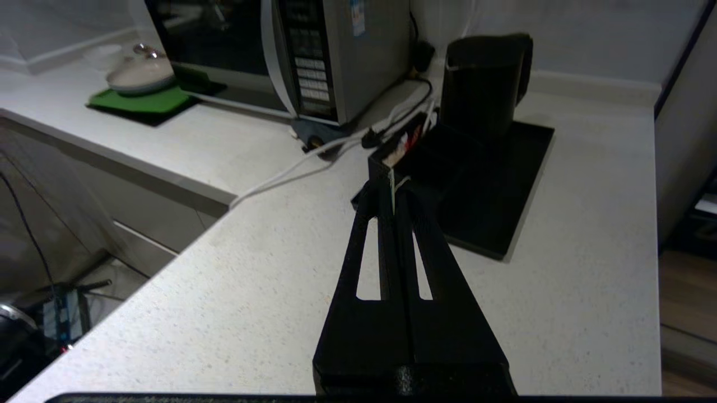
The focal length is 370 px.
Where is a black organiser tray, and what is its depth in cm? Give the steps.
Location: (479, 177)
Edges: (409, 150), (528, 196)
Apparent size = sqrt((528 - 409)**2 + (196 - 150)**2) = 128 px
True size ~ 20.2 cm
Depth = focal length * true size / apparent size = 370 * 20.2 / 128 = 58.4 cm
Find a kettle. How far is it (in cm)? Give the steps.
Location: (489, 60)
Edges: (479, 141), (491, 36)
Apparent size = sqrt((491 - 479)**2 + (141 - 36)**2) = 106 px
True size ~ 16.8 cm
Depth = focal length * true size / apparent size = 370 * 16.8 / 106 = 58.6 cm
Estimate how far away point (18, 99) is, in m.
1.086
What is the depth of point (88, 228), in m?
1.578
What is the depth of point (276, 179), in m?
0.659
